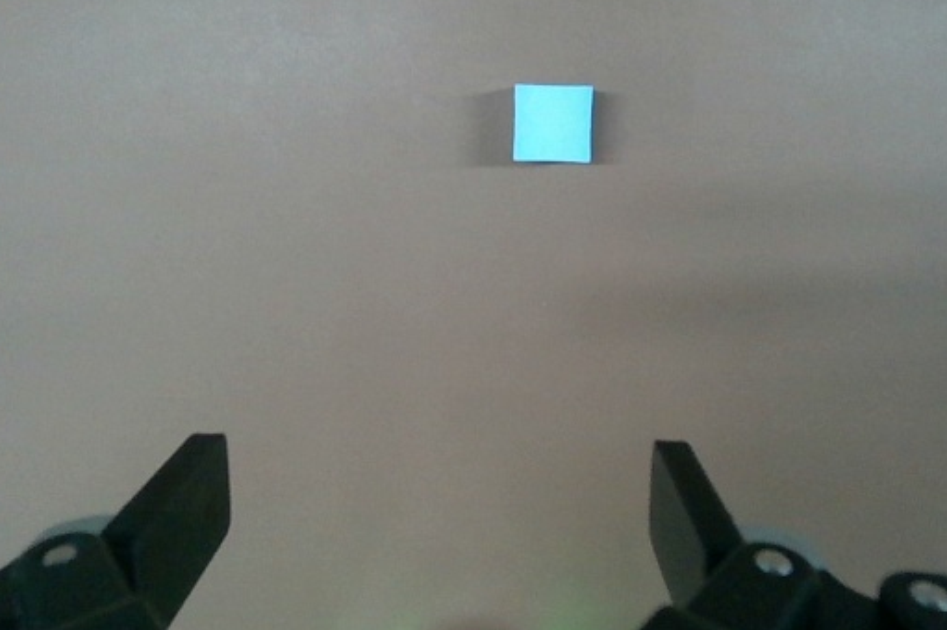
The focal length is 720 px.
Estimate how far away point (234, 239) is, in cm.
64.5
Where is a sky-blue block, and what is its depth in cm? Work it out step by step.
Position in the image: (551, 113)
Edges: (515, 122), (592, 124)
Span in pixels = sqrt((592 - 515)**2 + (124 - 122)**2) = 77 px
Physical span ~ 6.1 cm
Distance from the camera = focal length * physical span / span in pixels = 720 * 6.1 / 77 = 57.0 cm
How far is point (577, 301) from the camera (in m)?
0.643
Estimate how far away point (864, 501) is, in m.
0.658
